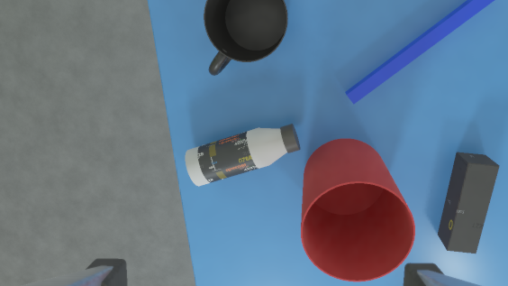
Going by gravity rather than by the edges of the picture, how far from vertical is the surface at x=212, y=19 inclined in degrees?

3°

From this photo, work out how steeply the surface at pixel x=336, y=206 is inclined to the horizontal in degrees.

0°

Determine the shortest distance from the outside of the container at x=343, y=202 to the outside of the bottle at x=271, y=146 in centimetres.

1.8 cm

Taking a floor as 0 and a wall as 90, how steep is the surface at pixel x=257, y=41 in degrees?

0°

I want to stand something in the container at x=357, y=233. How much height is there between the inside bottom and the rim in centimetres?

12.4 cm

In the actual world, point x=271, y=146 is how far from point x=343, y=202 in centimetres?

11.9 cm

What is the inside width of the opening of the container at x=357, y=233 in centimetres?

9.5 cm

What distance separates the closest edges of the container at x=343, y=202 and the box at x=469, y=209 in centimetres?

7.0 cm

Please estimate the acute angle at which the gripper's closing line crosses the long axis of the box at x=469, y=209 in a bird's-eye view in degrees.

87°

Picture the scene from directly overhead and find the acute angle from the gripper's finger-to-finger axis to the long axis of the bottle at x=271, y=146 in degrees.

20°

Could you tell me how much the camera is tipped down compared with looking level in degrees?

71°

